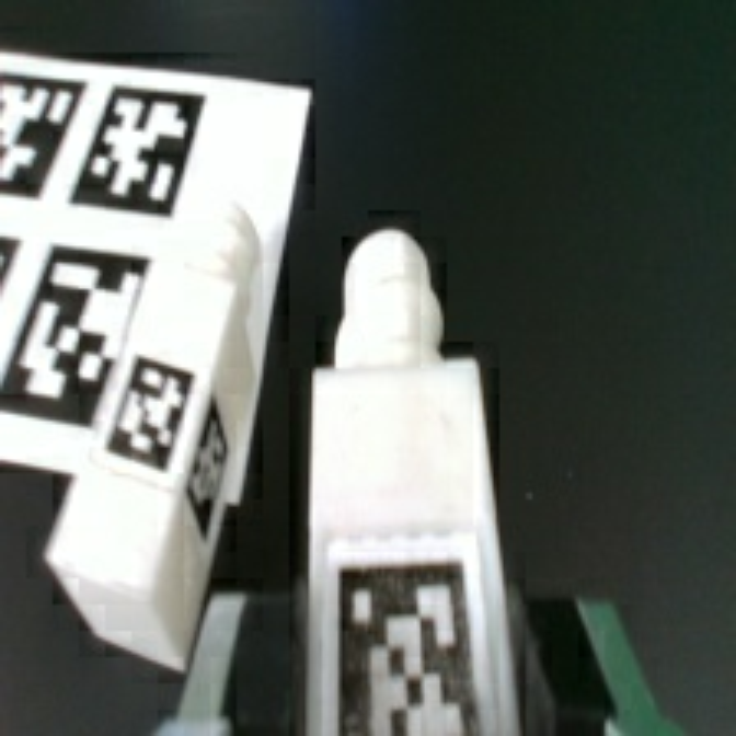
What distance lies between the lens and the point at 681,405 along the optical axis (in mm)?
188

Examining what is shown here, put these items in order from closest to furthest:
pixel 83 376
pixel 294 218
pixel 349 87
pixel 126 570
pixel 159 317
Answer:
1. pixel 126 570
2. pixel 159 317
3. pixel 83 376
4. pixel 294 218
5. pixel 349 87

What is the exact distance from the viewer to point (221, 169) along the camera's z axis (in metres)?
0.234

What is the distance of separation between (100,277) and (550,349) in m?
0.179

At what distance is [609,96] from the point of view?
9.93 inches

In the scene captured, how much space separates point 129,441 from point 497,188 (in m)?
0.158

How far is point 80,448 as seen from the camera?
7.20 inches

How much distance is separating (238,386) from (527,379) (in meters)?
0.105

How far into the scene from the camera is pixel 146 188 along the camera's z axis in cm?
22.9

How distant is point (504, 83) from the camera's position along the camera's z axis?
0.841 feet

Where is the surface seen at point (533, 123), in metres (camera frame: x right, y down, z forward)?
(0.076, -0.063, 0.246)

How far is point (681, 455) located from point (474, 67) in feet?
0.463

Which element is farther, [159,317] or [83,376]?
[83,376]

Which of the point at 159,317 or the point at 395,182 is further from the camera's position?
the point at 395,182

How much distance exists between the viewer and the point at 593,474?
0.179 metres

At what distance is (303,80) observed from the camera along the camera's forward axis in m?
0.258

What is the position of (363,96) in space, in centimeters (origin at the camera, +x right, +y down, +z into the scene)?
(-0.5, -7.3, 25.4)

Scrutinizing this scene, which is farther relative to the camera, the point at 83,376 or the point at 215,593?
the point at 83,376

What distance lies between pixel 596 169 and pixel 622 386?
68 mm

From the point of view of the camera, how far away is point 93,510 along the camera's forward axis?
14.2cm

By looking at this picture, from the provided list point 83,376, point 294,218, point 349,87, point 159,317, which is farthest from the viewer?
point 349,87

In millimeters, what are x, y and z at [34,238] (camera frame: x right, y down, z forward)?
(-142, -29, 218)

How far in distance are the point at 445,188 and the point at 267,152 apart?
81 mm
